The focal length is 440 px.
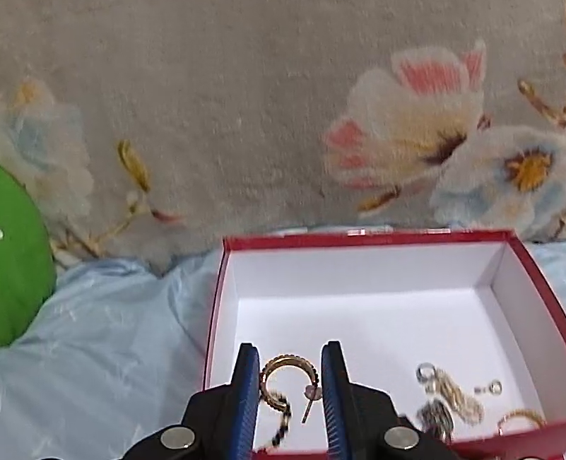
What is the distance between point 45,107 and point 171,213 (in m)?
0.204

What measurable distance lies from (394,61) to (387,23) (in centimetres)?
4.0

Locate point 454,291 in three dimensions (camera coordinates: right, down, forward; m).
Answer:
(0.210, 0.075, 0.503)

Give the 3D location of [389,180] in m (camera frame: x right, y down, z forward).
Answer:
(0.126, -0.059, 0.503)

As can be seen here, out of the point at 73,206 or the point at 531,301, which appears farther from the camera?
the point at 73,206

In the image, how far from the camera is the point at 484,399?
379 mm

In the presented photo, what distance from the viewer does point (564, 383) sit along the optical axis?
0.330 meters

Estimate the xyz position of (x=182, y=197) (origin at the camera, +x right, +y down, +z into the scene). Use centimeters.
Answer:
(-12.1, -3.9, 51.3)

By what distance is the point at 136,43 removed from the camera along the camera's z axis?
389 mm

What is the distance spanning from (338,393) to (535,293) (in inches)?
15.69

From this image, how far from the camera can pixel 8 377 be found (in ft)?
1.342

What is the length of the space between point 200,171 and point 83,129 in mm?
147

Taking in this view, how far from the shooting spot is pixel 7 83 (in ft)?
1.347

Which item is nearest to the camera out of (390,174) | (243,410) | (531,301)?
(243,410)

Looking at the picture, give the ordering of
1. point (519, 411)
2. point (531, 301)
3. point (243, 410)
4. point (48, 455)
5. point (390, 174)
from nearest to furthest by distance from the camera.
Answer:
point (243, 410)
point (48, 455)
point (519, 411)
point (531, 301)
point (390, 174)

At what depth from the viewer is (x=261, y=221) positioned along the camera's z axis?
0.550m

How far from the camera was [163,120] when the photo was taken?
44.7 cm

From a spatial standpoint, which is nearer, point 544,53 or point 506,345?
point 544,53

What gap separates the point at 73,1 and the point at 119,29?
60mm

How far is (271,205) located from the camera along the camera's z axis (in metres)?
0.533

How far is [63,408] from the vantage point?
1.257 ft

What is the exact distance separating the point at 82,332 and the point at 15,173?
0.240 metres

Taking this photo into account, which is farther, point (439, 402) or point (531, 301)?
point (531, 301)
